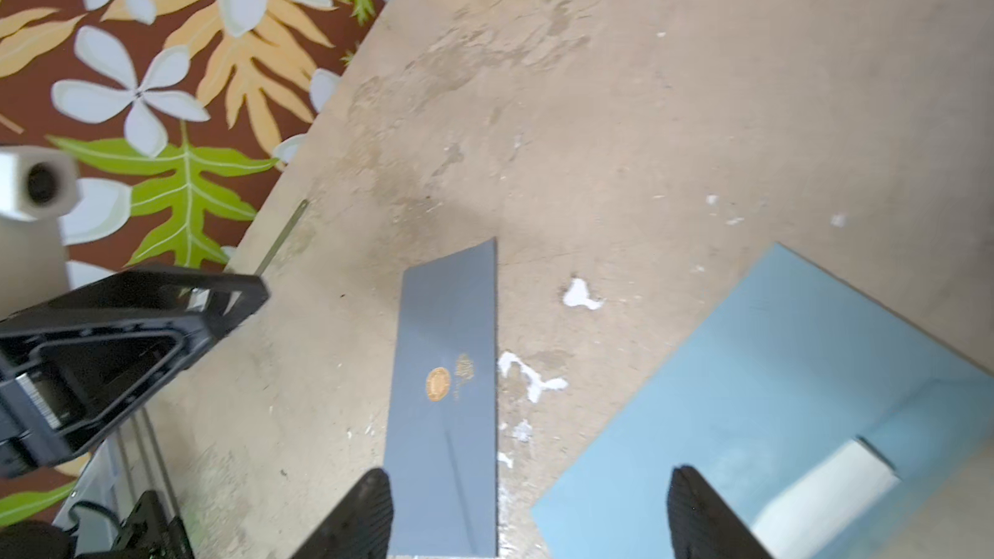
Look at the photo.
If a marble started at the blue envelope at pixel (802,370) and rolled straight toward the left edge of the photo, would it cross the photo's centre line? -> yes
Turn this photo upside down. Is the blue envelope then to the left or right of the gripper? -> left
Would moving the gripper right in the camera's view bring it closer to the round gold seal? -> no
If you convert top-origin pixel y to y-up coordinates using y' = height - y, which has the smaller y', the blue envelope or the dark grey card at pixel (439,459)? -> the dark grey card
Annotating this image, I draw a line starting at the round gold seal and ending at the gripper. Does it head left or right? -> right
Scanning this photo from bottom to top, which do you reach first, the dark grey card at pixel (439,459) or the blue envelope? -> the dark grey card
